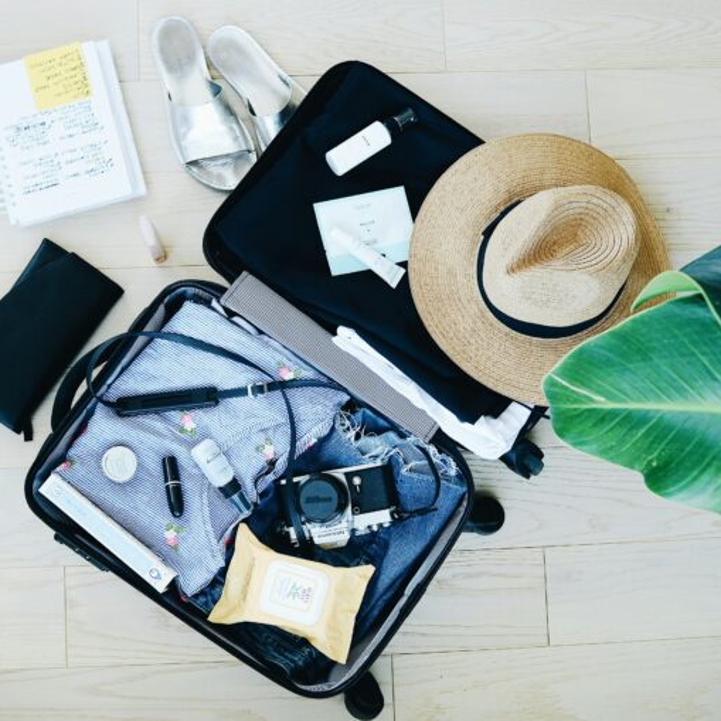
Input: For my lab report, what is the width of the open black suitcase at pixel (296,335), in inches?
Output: 21.4 in
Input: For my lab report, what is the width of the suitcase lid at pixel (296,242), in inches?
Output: 15.4 in
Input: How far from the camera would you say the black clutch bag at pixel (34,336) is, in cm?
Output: 158.5 cm
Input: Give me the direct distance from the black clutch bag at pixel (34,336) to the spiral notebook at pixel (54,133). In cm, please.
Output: 30.8 cm
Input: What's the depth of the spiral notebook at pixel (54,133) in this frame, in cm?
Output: 165.2 cm
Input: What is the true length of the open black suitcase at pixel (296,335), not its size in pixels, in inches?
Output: 31.7 in
